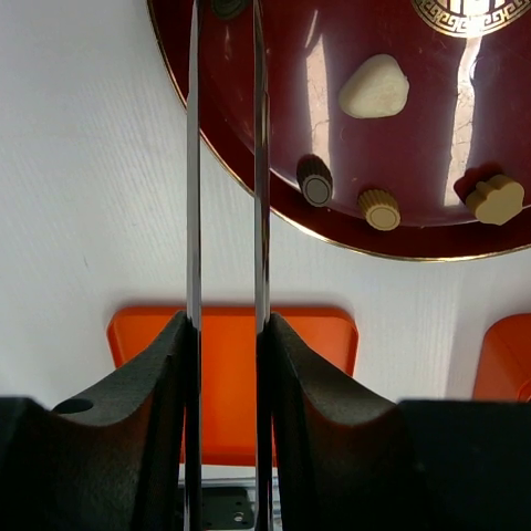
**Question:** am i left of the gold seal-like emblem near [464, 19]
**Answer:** yes

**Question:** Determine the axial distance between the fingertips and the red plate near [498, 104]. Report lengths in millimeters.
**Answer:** 128 millimeters

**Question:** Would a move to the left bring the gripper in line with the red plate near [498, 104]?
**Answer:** no

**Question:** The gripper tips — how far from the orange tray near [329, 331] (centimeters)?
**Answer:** 18.7 centimeters

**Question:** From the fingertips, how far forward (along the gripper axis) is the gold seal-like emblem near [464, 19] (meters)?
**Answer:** 0.140 meters

